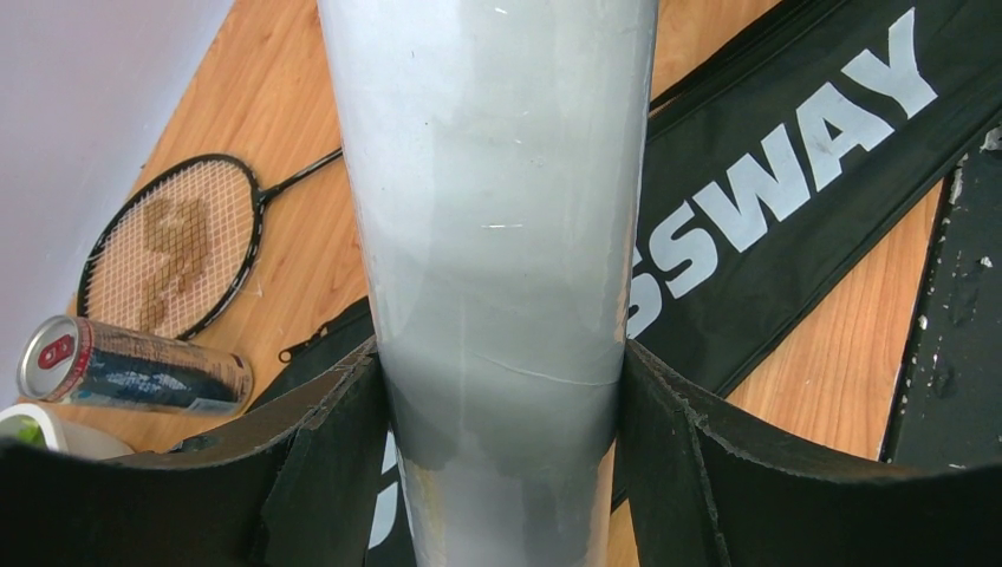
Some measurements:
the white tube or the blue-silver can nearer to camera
the white tube

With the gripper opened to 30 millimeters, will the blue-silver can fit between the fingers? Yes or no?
no

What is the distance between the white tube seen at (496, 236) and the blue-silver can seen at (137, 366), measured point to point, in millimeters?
344 millimeters

